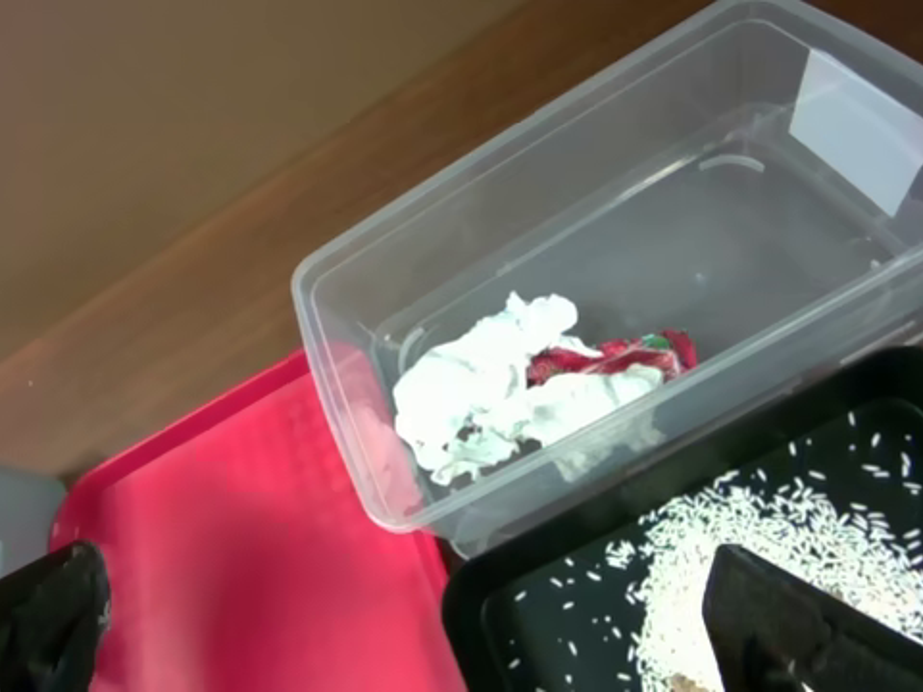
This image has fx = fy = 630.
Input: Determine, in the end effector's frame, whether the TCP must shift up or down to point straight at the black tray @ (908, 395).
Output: down
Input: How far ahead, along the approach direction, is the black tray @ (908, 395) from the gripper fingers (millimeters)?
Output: 200
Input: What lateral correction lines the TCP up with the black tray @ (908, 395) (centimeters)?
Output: right: 24.9
